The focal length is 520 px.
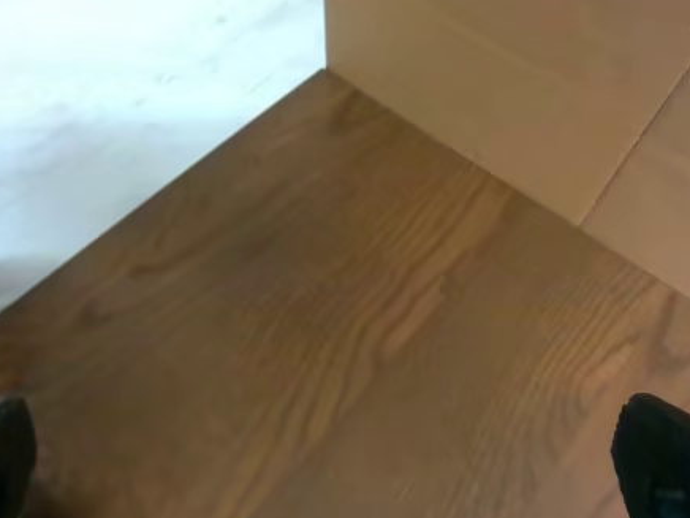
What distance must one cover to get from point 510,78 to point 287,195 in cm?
28.5

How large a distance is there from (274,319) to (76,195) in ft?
0.833

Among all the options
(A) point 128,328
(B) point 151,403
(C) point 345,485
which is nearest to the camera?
(C) point 345,485

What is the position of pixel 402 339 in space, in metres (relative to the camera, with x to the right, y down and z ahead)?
(0.061, 0.085, 0.544)

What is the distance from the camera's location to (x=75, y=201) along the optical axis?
554mm

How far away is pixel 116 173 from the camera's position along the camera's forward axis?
1.882 ft

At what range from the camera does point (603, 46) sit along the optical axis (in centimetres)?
44.4

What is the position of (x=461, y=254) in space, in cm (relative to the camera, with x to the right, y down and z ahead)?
(13.3, -0.6, 59.4)

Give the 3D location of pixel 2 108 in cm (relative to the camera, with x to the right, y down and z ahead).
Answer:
(-29.6, -13.0, 43.2)

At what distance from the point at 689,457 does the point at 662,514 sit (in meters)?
0.016

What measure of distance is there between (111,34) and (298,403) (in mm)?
395

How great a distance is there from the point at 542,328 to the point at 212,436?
356 millimetres

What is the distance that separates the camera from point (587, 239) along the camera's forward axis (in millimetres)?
601

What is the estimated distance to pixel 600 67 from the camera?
0.457 meters

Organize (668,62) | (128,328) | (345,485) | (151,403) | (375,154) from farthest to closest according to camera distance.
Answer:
(375,154), (128,328), (151,403), (345,485), (668,62)

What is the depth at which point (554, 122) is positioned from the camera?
1.744ft

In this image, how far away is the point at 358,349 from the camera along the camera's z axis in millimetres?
540

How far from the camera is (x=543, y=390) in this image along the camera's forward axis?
20.37 inches

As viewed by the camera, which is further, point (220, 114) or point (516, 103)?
point (220, 114)

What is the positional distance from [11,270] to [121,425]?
21.0cm

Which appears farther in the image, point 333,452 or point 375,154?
point 375,154

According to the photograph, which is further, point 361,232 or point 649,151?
point 361,232

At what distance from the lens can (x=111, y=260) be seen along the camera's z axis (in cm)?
59.4
